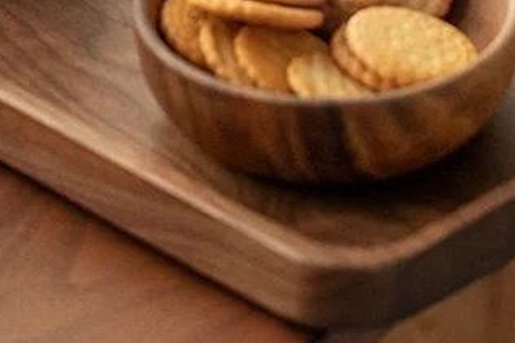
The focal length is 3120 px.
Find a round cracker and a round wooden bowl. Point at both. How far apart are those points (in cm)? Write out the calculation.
Round cracker: pixel (253, 12), depth ≈ 76.4 cm
Round wooden bowl: pixel (332, 120), depth ≈ 74.8 cm
Offset across the image ≈ 3.1 cm
Depth offset = 76.4 - 74.8 = 1.6 cm
Straight-line distance = √(offset across the image² + depth offset²) = √(3.1² + 1.6²) = 3.5 cm
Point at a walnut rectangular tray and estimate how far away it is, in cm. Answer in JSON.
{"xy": [89, 73], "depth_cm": 81.8}
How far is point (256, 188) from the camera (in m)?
0.77
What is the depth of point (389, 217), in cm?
76.6
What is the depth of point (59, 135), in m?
0.78
